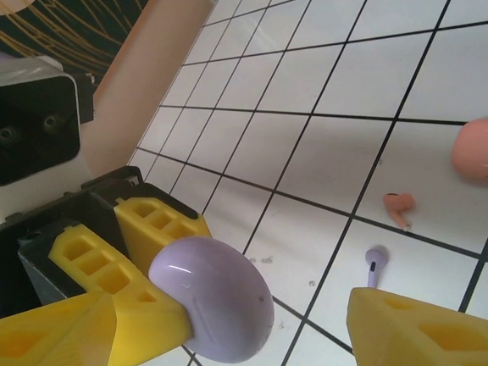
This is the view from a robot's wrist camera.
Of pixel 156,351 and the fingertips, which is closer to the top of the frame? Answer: the fingertips
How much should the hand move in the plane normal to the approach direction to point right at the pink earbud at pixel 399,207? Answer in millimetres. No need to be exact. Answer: 138 mm right, 63 mm down
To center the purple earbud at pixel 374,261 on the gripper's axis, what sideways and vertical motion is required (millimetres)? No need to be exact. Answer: 115 mm right, 97 mm down
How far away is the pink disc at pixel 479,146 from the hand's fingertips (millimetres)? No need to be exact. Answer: 234 mm
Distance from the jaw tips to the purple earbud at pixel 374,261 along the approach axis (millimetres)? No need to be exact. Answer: 138 mm
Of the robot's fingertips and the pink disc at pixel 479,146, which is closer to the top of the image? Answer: the pink disc at pixel 479,146
